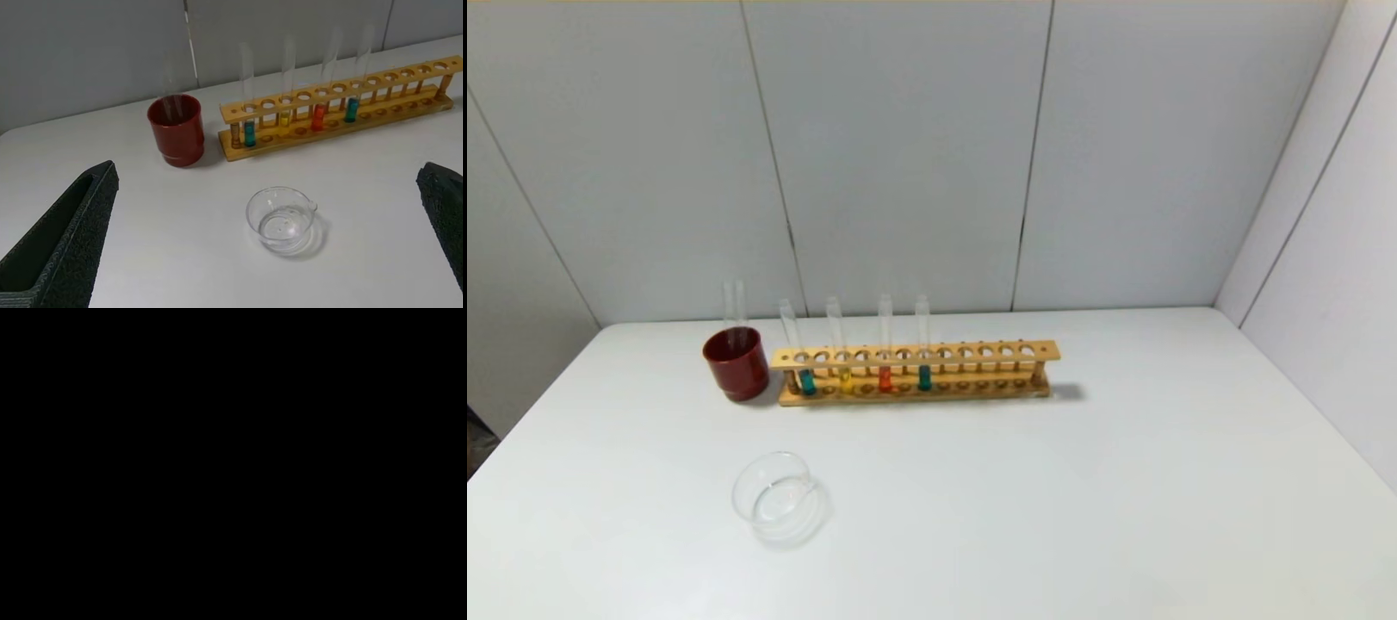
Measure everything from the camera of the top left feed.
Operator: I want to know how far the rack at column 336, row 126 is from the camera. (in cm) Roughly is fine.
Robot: 65cm.
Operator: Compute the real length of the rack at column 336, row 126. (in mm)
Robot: I'd put the rack at column 336, row 126 at 398mm.
